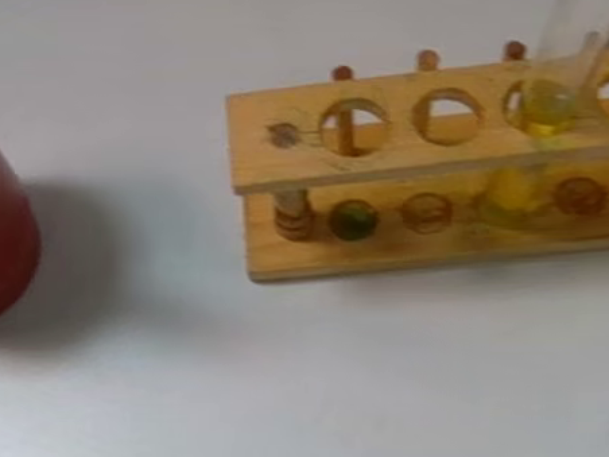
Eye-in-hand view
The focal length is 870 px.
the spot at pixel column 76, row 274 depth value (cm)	37.2
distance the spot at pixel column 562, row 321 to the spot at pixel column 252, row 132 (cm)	14.9
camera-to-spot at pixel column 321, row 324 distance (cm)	35.6
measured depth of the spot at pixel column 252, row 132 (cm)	29.2
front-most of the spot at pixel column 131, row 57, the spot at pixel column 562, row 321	spot at pixel column 562, row 321
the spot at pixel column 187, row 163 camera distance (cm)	39.4
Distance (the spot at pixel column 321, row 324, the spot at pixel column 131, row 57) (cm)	16.7
